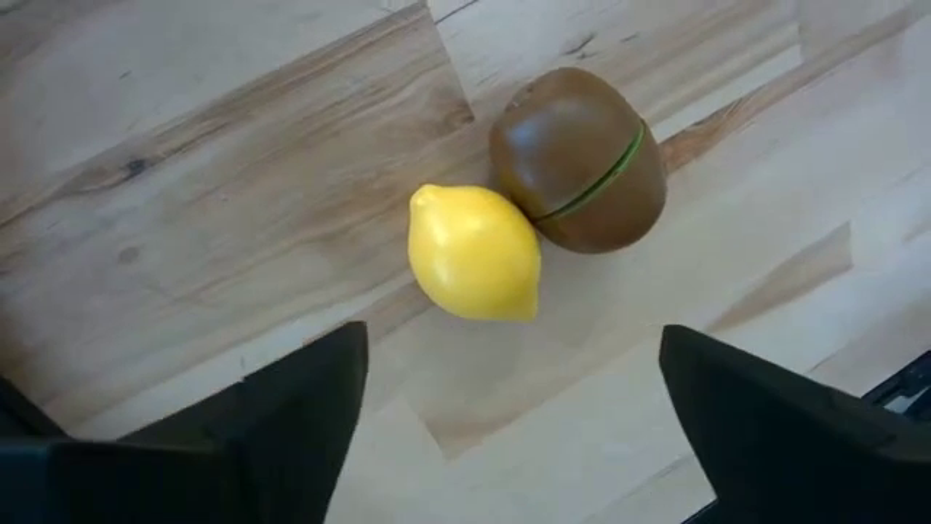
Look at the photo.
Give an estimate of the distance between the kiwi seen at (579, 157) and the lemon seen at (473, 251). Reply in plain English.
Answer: It's about 44 millimetres.
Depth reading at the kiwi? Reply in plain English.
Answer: The camera is 145 millimetres from the kiwi.
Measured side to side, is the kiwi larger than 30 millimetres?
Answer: yes
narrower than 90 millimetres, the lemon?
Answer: yes
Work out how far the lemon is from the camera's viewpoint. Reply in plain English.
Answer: The depth is 146 millimetres.
